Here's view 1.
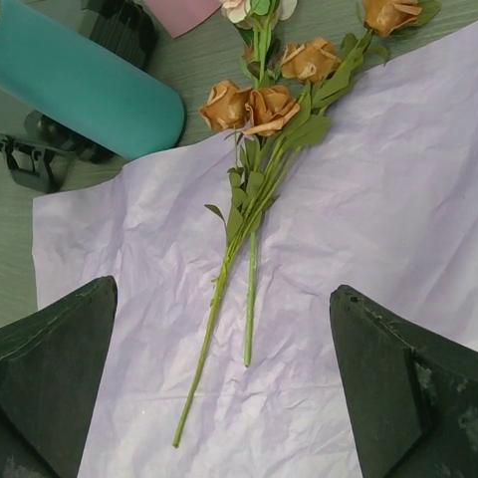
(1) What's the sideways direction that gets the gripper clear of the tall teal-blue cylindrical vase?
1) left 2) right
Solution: 2)
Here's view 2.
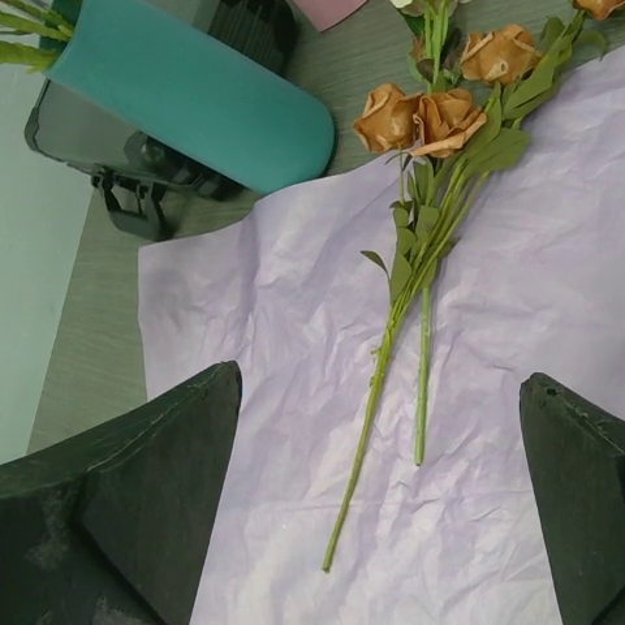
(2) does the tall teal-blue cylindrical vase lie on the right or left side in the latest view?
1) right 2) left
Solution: 2)
